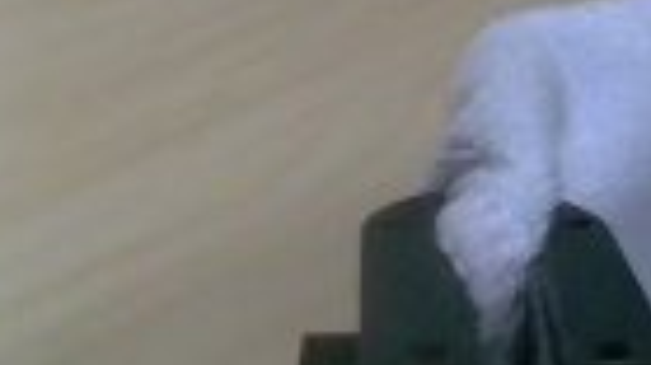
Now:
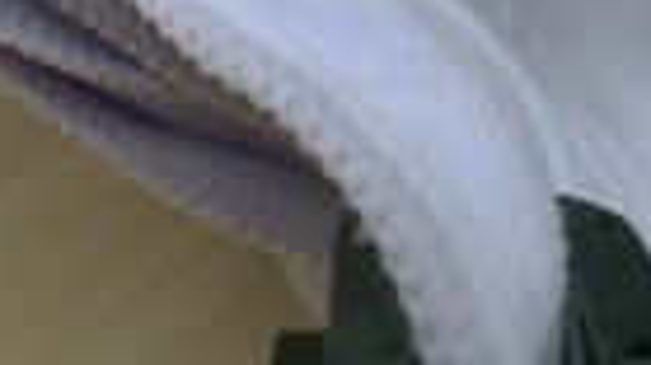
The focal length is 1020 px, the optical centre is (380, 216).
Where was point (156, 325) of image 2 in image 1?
out of view
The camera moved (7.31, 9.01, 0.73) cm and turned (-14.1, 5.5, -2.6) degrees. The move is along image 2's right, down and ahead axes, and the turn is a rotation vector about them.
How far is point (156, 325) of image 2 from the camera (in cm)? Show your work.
In image 1: out of view, so can't triangulate
Estimated depth ≈ 20.9 cm
